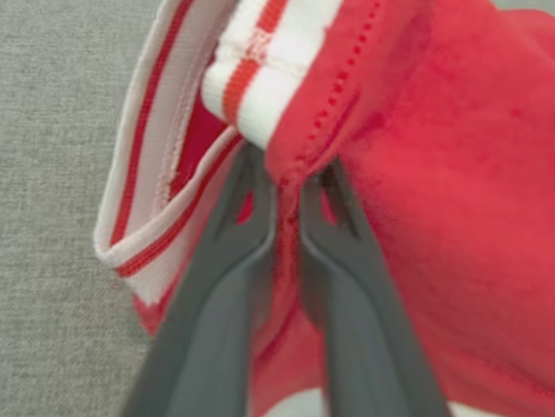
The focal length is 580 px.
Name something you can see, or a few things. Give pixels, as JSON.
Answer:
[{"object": "cuff", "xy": [271, 12]}]

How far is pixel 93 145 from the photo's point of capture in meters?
0.187

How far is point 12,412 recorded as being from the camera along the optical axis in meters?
0.139

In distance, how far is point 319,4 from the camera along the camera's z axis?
9.1 cm

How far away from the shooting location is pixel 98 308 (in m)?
0.156

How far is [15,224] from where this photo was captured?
16.6 cm

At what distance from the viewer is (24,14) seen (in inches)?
8.91

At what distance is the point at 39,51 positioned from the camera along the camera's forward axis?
212 millimetres
